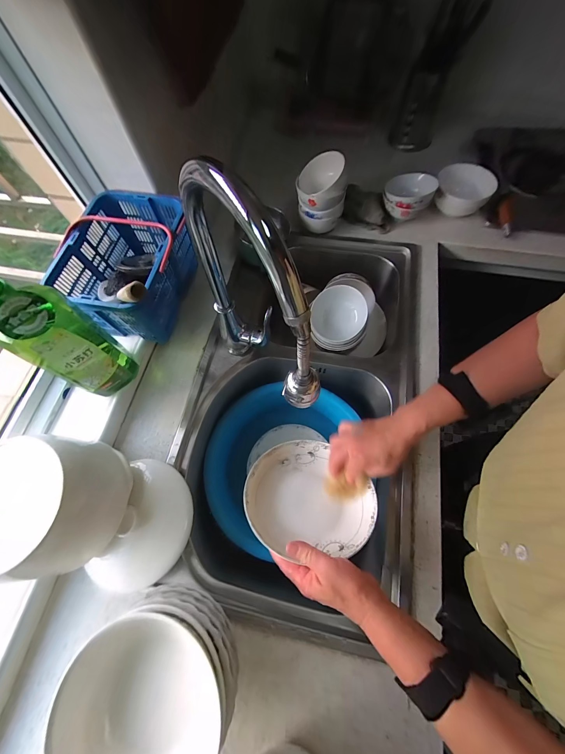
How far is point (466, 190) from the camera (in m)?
0.659
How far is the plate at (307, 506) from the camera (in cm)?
43.6
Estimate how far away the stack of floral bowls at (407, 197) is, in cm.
68.2
